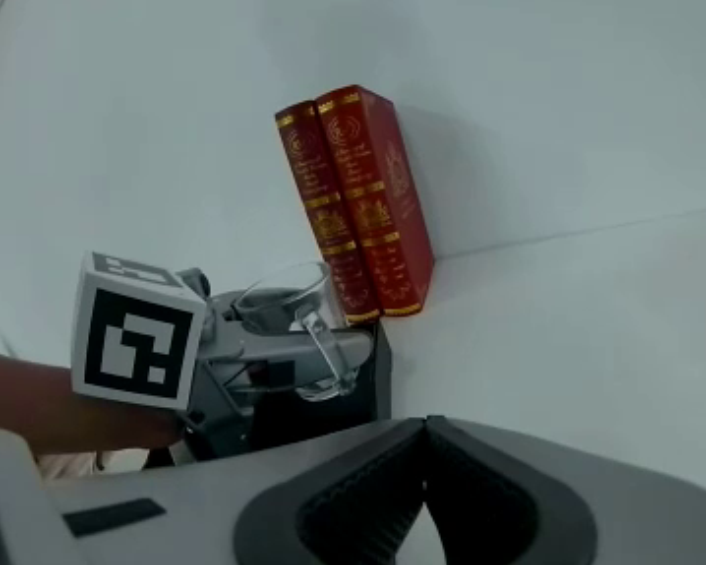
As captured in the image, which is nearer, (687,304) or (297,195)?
(687,304)

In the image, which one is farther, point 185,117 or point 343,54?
point 185,117

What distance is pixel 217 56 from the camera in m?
0.444

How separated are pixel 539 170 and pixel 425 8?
298 millimetres

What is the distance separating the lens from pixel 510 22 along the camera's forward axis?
0.958ft

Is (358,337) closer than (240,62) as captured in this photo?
Yes

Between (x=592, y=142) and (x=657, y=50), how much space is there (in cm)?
19.2

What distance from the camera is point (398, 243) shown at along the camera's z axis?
0.330 metres

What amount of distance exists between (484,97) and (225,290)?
0.636 metres

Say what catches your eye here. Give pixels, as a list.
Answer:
- cup (280,325)

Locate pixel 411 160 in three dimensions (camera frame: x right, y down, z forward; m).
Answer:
(0.086, -0.191, 0.434)

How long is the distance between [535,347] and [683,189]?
0.437 meters

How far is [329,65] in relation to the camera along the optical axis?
403 mm

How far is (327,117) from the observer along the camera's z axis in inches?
11.26

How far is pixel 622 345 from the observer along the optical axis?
7.27 inches

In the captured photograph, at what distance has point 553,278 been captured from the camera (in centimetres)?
31.3

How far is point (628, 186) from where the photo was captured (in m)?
0.329

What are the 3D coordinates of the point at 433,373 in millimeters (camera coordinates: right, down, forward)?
(72, 84, 260)
